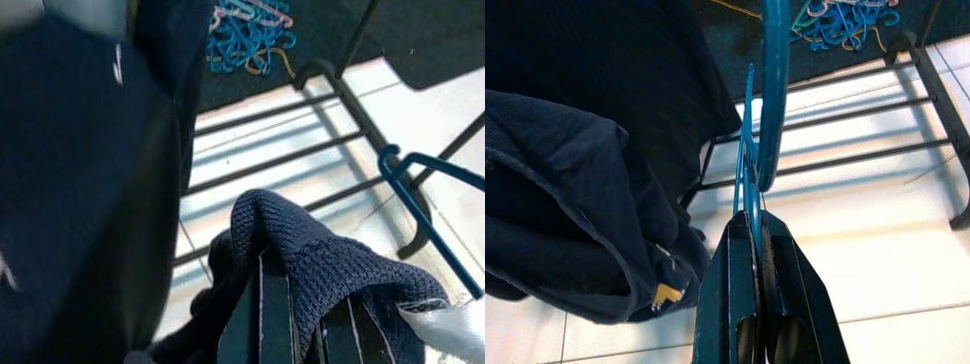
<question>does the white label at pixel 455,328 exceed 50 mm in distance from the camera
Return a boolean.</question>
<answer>true</answer>
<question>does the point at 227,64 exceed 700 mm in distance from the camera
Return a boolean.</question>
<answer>true</answer>
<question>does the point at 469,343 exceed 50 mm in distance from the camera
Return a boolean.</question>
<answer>true</answer>
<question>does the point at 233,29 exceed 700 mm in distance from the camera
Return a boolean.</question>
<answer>true</answer>
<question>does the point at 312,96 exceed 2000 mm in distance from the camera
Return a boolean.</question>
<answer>false</answer>
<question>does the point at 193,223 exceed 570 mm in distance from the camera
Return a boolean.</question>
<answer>true</answer>
